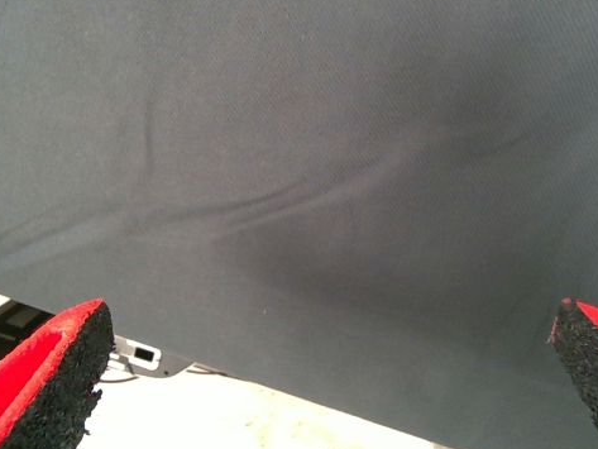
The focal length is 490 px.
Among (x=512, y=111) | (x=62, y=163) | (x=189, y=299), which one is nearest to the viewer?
(x=512, y=111)

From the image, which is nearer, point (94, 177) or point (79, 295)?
point (94, 177)

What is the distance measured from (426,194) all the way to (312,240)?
4.4cm

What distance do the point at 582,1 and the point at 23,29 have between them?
17.2 centimetres

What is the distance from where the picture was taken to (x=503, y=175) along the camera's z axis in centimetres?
16.2

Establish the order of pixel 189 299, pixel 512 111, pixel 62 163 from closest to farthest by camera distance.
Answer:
pixel 512 111, pixel 62 163, pixel 189 299

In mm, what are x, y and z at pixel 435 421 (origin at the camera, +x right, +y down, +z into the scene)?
(59, 85, 213)

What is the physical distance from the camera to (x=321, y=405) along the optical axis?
215mm

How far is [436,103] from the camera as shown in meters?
0.153

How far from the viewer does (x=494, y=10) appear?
14.0 cm

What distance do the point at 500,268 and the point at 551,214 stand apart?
0.026 metres

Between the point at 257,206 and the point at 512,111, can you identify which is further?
the point at 257,206

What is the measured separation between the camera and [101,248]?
189mm

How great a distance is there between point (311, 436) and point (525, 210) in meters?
1.687

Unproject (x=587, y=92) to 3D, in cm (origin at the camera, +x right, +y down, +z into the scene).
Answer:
(8.9, -4.0, 14.8)

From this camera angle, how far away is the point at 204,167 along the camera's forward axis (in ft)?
0.559

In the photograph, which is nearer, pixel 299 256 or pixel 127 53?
pixel 127 53

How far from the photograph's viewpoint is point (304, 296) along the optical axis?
191 millimetres

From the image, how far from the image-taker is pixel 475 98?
151 mm

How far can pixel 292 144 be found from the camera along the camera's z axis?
16.4 centimetres

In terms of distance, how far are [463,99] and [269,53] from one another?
62 millimetres

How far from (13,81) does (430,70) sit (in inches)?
5.46

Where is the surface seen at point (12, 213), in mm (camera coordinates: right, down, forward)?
(-111, -4, 185)
